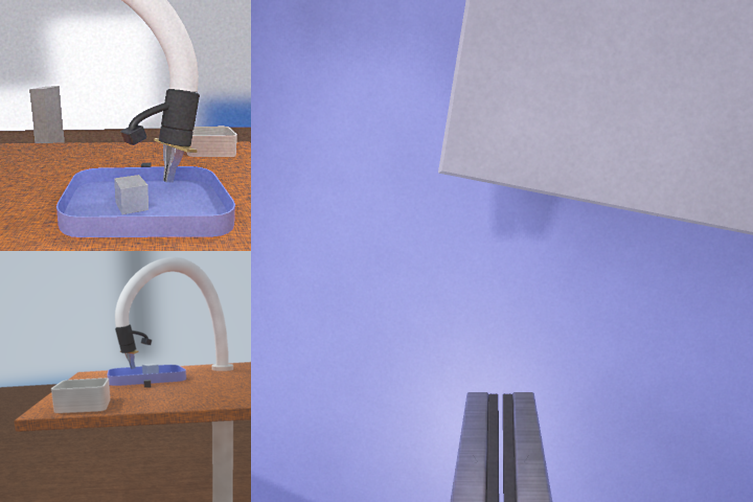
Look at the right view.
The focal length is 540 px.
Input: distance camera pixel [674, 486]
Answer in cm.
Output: 16.0
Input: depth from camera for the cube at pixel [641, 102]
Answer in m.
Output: 0.077
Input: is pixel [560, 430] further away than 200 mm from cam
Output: No
